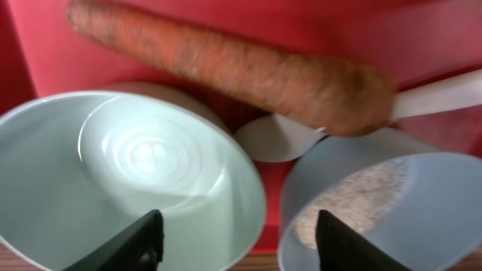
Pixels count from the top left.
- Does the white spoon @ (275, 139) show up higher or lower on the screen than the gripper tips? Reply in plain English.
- In the photo, the white spoon @ (275, 139) appears higher than the gripper tips.
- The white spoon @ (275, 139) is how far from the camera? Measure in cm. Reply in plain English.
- Depth: 13.8cm.
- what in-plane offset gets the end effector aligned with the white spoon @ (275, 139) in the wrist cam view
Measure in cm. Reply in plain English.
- Shift 2.0cm right and 1.0cm up.
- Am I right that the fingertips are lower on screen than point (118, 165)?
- Yes.
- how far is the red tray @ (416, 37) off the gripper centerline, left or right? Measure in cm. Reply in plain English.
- Close to 9.0cm right.
